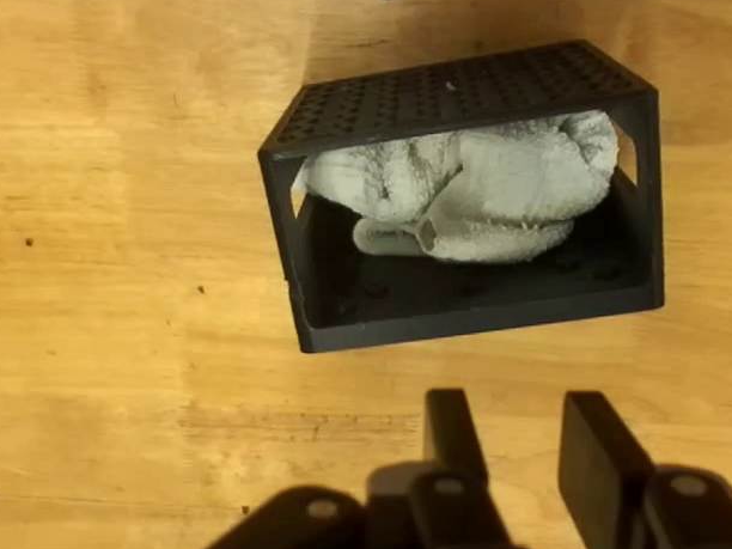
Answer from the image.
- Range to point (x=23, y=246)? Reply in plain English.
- From where the picture was taken, point (x=23, y=246) is about 465 mm away.
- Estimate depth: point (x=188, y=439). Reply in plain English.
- The depth at point (x=188, y=439) is 505 mm.
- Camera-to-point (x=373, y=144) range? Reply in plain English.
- From the viewpoint of this photo, point (x=373, y=144) is 294 mm away.
